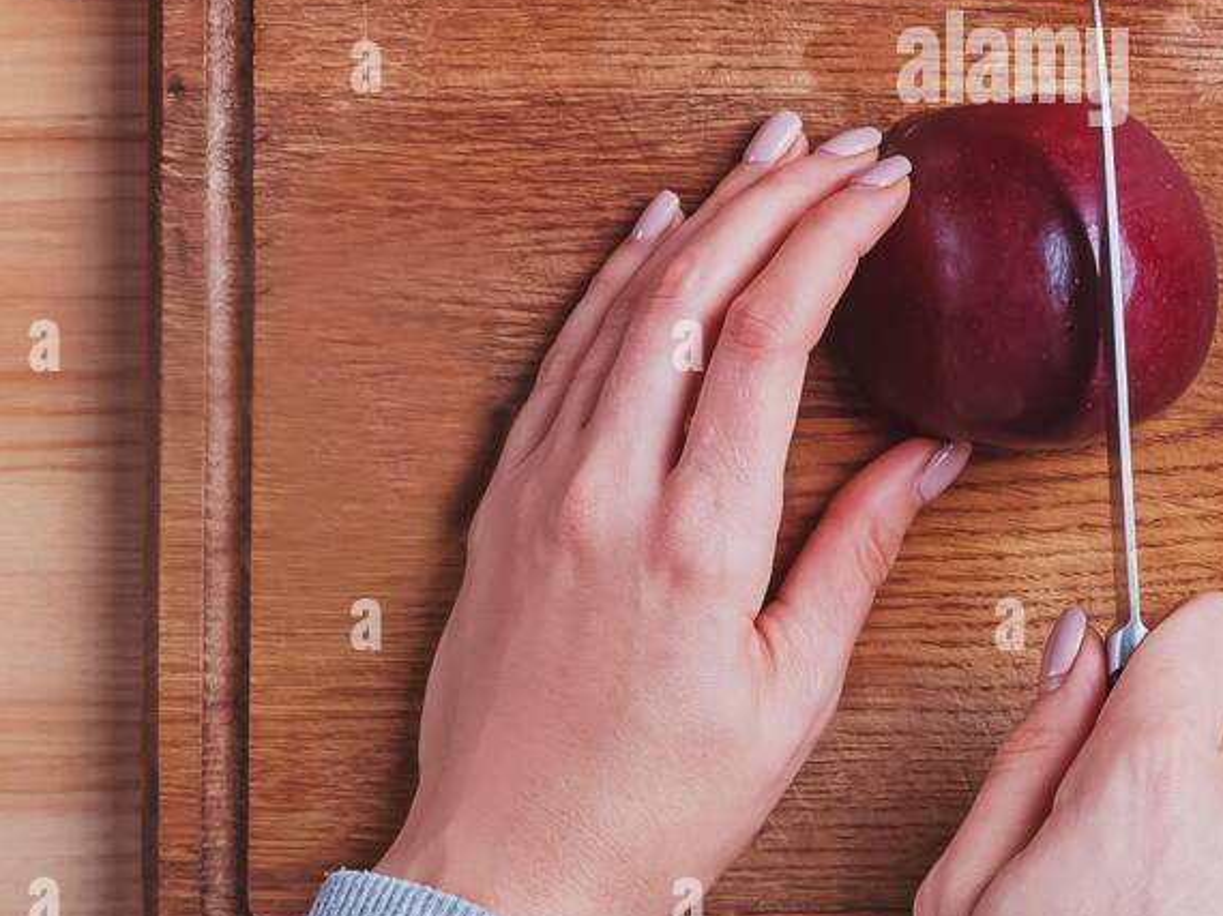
(1) How wide do my fingers need to spread to hold the whole red apple seen at x=1028, y=277? Measure in centimeters. Return JSON.
Solution: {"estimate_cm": 7.8}
(2) What is the depth value of the whole red apple seen at x=1028, y=277? Measure in centimeters. Return JSON.
Solution: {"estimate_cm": 55.8}
(3) Kindly provide the distance between the whole red apple seen at x=1028, y=277 and the kitchen knife seen at x=1121, y=359. Measure in centimeters. Return JSON.
Solution: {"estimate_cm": 2.4}
